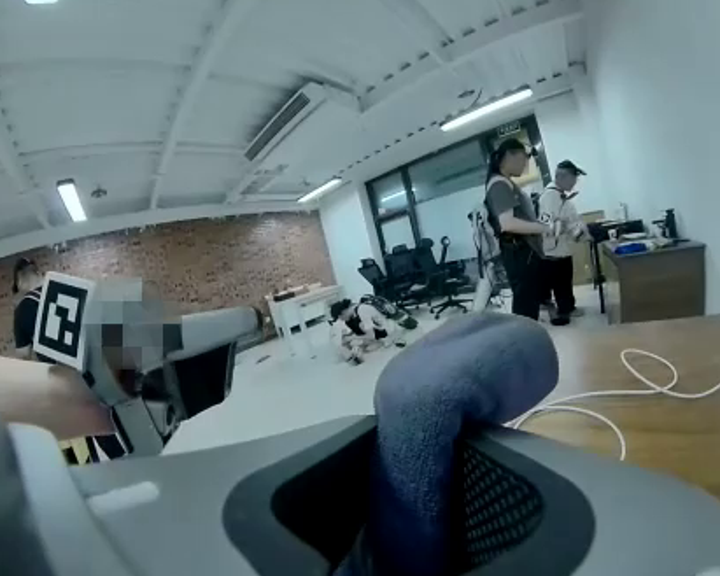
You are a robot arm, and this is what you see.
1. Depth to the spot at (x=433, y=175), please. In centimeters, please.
~432.3 centimeters
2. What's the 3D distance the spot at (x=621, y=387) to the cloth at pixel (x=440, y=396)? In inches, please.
~15.3 inches
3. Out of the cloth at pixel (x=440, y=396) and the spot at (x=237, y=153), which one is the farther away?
the spot at (x=237, y=153)
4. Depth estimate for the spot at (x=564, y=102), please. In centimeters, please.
~240.6 centimeters
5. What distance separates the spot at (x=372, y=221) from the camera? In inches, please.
~209.0 inches
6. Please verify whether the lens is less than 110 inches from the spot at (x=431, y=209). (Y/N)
N
